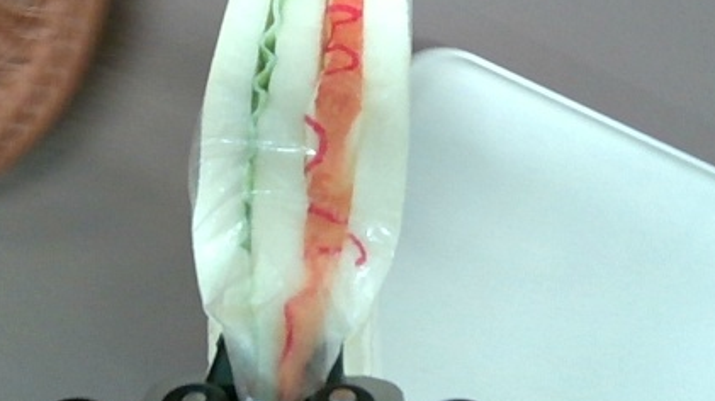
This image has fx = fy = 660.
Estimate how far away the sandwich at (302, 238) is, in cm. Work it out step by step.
Physical size ≈ 4.4 cm
Edges: (193, 230), (396, 246)
Apparent size = √((396 - 193)² + (246 - 230)²) = 204 px
Distance = focal length · physical size / apparent size = 660 · 4.4 / 204 = 14.2 cm
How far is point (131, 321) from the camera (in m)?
0.389
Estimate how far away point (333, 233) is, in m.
0.140
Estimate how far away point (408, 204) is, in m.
0.361
